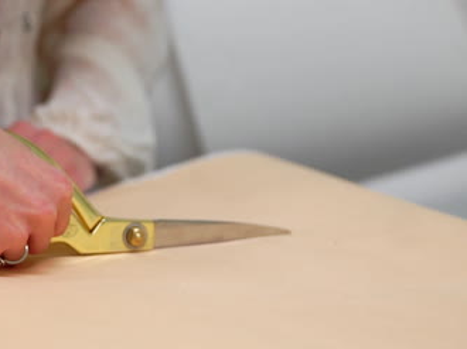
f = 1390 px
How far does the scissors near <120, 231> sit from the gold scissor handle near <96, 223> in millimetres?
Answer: 16
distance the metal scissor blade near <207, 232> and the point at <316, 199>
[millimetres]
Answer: 119
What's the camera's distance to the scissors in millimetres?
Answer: 779
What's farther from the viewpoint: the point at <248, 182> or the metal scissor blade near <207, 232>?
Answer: point at <248, 182>
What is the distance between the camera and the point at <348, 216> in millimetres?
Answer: 861
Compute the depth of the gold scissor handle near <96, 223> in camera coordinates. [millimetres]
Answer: 772
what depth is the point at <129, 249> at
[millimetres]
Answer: 784
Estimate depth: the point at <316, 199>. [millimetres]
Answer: 895
